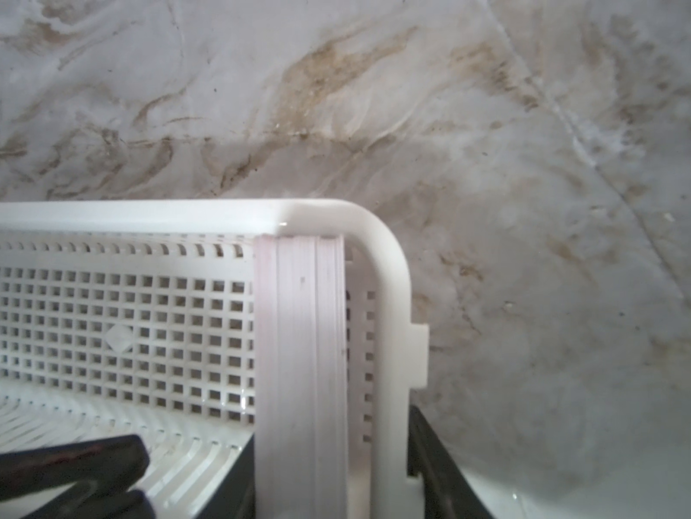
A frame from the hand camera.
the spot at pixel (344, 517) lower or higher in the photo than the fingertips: Lower
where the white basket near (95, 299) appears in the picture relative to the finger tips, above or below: Above
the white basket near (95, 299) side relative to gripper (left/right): Left
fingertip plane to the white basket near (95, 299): 5.2 cm
